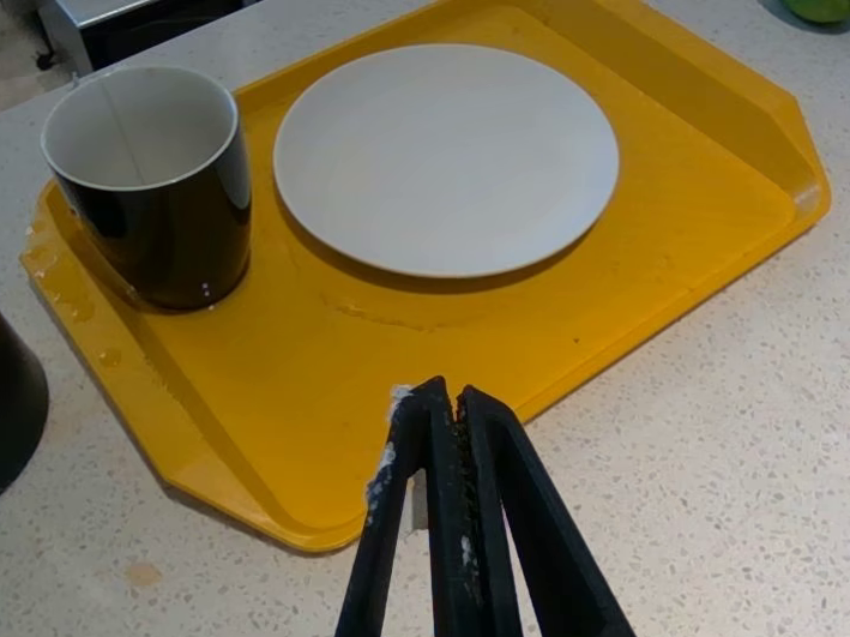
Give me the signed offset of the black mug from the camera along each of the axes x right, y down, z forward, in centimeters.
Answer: -12.3, -15.0, 40.4
